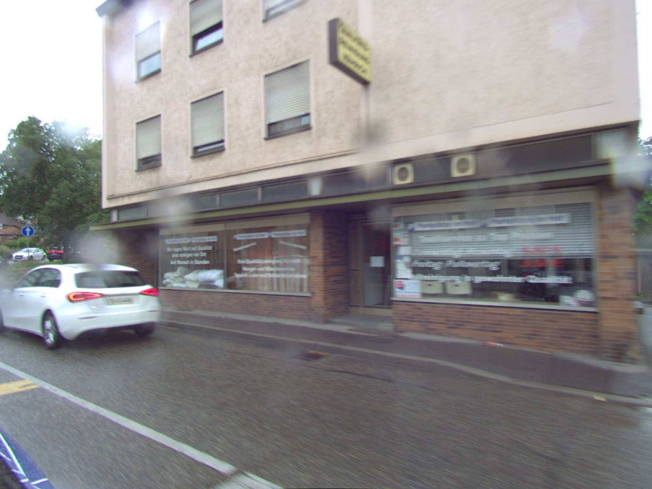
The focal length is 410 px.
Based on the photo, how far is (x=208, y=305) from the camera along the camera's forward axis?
35.1 feet

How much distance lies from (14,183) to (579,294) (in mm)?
42057

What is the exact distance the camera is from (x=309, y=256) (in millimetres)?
9685

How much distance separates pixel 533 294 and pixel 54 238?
3339 centimetres

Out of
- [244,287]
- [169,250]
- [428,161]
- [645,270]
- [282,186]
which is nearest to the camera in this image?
[645,270]

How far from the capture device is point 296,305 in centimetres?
898

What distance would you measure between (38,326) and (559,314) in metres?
8.55

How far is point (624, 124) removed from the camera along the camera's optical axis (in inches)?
214

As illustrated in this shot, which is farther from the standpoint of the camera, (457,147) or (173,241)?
(173,241)

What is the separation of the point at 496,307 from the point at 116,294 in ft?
19.7

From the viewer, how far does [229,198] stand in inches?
409

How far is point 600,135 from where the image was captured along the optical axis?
18.4ft

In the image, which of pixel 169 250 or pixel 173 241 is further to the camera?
pixel 169 250

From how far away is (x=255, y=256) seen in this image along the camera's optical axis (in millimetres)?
10782

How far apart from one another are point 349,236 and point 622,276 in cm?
509

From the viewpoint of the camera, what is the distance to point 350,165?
25.9 feet

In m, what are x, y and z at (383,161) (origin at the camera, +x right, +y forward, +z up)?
(1.05, 7.46, 1.48)

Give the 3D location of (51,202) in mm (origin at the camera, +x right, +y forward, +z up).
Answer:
(-20295, 30166, 2996)

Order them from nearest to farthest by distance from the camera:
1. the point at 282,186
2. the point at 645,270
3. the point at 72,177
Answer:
the point at 645,270 < the point at 282,186 < the point at 72,177

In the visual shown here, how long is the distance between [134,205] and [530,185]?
35.8 feet

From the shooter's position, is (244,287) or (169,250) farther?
(169,250)

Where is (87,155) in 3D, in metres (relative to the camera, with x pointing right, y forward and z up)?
(-19.52, 33.43, 7.06)

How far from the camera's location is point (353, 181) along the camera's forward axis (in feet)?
30.9
